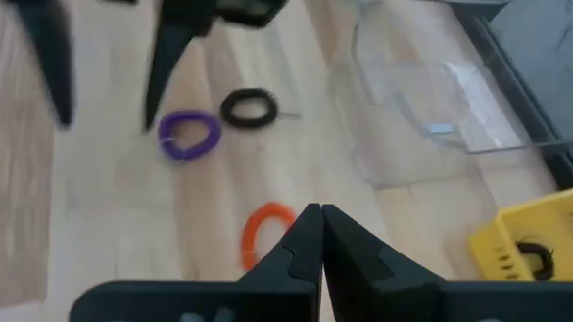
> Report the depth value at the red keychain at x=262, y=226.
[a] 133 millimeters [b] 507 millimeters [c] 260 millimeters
c
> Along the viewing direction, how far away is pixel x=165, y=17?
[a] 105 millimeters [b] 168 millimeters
b
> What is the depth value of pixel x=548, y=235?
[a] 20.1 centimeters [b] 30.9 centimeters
b
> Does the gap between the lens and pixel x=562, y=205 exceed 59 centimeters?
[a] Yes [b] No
b
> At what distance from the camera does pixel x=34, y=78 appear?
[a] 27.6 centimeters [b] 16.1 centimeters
a
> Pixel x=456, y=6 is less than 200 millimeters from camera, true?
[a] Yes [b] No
b
